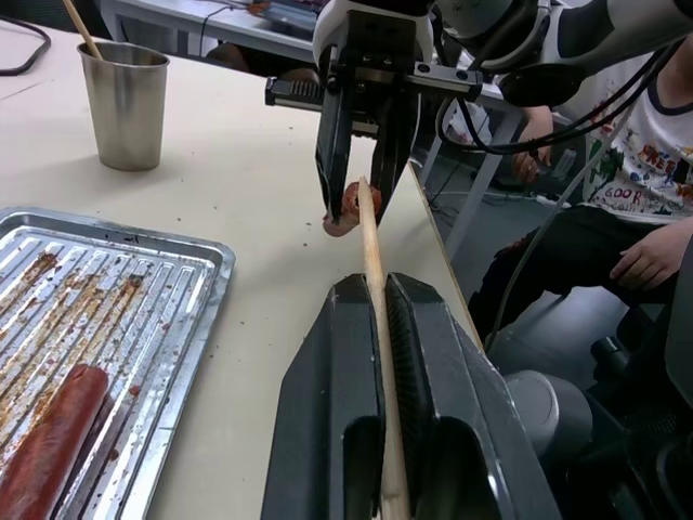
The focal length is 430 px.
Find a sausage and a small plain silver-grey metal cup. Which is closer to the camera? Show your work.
Sausage: pixel (39, 468), depth ≈ 14.7 cm
Small plain silver-grey metal cup: pixel (126, 83), depth ≈ 31.3 cm
Depths: 14.7 < 31.3
Closer: sausage
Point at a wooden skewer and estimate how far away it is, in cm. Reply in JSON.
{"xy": [393, 484], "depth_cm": 6.7}
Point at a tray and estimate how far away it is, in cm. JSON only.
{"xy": [116, 298], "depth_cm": 23.3}
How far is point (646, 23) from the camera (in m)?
0.285
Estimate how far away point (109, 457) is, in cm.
16.6
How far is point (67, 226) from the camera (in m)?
0.266
